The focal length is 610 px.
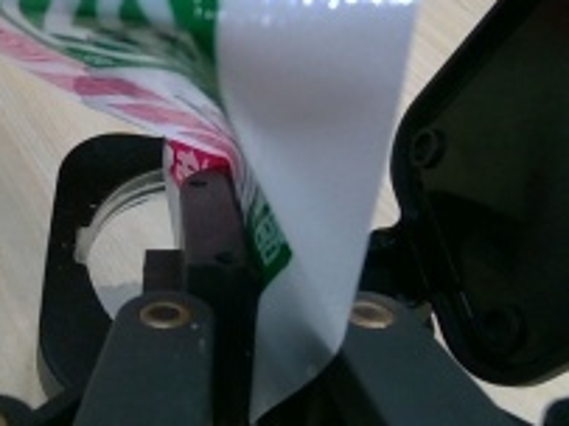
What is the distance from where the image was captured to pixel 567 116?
0.123 m

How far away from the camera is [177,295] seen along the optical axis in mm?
79

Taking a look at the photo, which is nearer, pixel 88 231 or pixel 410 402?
pixel 410 402

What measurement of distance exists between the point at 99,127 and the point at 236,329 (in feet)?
0.663

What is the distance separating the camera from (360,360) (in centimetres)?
7.1

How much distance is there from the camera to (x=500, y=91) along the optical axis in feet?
0.460

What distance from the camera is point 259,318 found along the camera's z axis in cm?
8.3

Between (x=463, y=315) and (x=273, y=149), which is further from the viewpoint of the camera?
(x=463, y=315)

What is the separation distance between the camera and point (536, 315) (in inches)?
4.80

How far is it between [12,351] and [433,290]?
0.132 meters

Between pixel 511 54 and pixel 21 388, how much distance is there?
0.542 ft

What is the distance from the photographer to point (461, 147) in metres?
0.148

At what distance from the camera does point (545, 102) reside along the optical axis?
0.420 ft

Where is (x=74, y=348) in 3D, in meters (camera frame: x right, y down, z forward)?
(-0.034, 0.022, 0.095)

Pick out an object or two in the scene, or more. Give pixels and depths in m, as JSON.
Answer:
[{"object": "small black box", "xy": [65, 250], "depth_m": 0.127}]

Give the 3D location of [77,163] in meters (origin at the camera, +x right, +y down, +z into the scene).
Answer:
(-0.051, -0.012, 0.142)

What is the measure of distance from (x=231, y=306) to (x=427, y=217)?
8.1 cm

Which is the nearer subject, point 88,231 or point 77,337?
point 77,337
